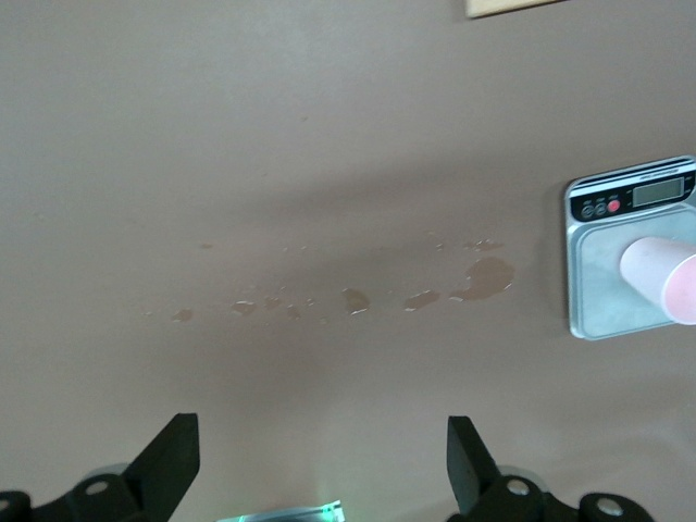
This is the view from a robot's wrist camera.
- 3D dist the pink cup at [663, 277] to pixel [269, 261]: 40.5cm
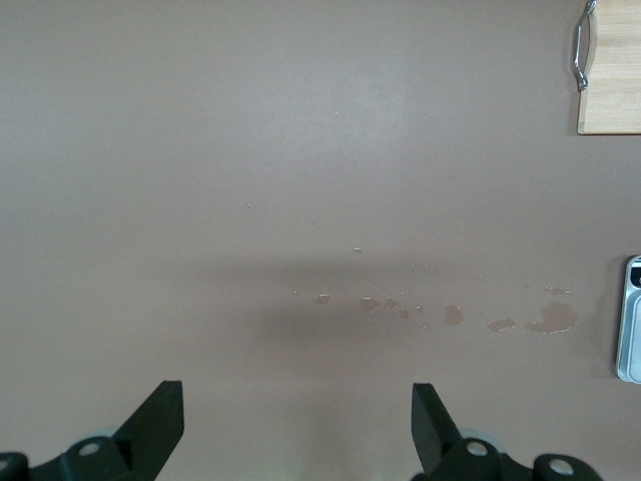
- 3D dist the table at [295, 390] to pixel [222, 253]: 25.7cm
